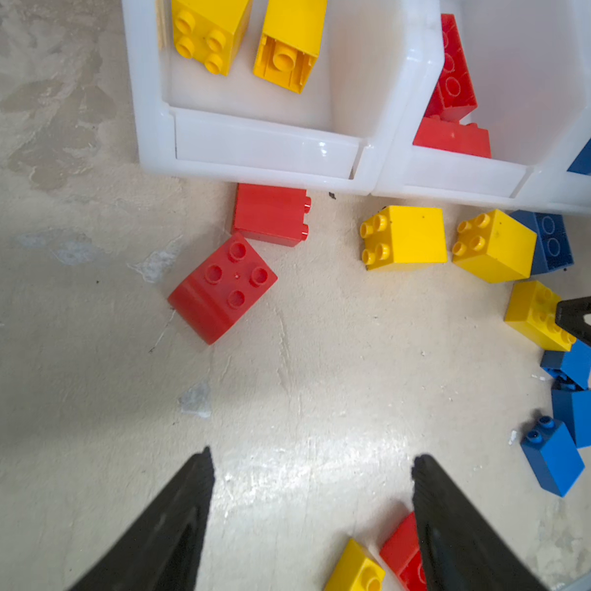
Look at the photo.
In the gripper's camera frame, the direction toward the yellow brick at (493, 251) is up.
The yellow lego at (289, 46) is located 19.0cm from the end effector's fingertips.
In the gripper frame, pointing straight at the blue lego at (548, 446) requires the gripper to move down.
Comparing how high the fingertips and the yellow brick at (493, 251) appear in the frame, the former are lower.
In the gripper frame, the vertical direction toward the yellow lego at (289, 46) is up.
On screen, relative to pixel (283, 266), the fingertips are lower.
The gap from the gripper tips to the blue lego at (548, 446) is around 21.8cm.
